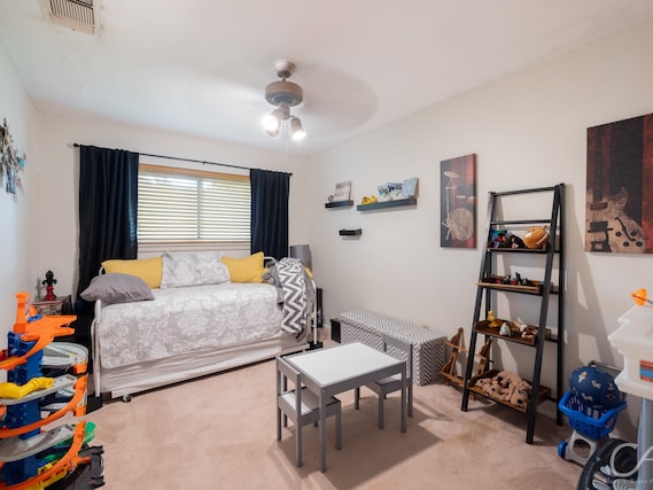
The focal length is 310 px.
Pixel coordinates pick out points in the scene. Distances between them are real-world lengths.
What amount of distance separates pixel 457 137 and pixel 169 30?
219 cm

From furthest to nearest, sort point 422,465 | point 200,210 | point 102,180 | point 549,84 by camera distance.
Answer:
point 200,210, point 102,180, point 549,84, point 422,465

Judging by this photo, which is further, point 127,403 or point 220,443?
point 127,403

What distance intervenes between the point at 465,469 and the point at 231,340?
2.02m

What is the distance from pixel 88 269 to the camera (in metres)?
3.10

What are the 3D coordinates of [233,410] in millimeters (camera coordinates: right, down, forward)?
(-675, 1197, 2256)

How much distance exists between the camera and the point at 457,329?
267 cm

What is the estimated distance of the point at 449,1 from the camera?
156cm

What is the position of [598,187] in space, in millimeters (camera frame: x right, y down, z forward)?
(1607, -339, 1874)

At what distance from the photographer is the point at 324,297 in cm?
433

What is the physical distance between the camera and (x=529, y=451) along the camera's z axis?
180cm

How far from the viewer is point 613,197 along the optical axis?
1.82 meters

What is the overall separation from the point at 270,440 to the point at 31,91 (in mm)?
3254

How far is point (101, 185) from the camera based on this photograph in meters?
3.19

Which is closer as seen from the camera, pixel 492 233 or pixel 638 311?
pixel 638 311

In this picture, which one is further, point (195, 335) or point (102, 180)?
point (102, 180)

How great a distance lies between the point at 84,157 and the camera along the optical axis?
3.12 meters

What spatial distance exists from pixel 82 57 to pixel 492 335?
334 centimetres

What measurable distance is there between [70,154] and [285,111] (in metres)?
2.36

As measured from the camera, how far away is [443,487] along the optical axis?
5.09 feet

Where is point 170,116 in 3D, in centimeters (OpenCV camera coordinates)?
(-153, -126, 305)

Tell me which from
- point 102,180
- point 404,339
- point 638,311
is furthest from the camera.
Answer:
point 102,180

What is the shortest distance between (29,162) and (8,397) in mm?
2312
